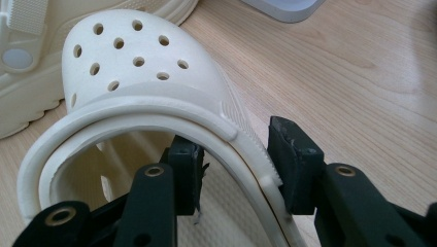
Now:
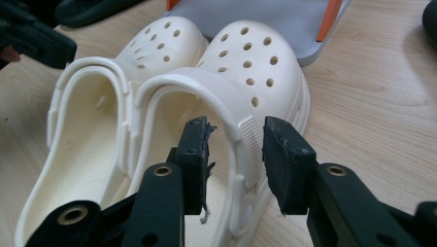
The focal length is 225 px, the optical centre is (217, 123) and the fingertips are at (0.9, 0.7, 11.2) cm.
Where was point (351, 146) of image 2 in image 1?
[317, 125]
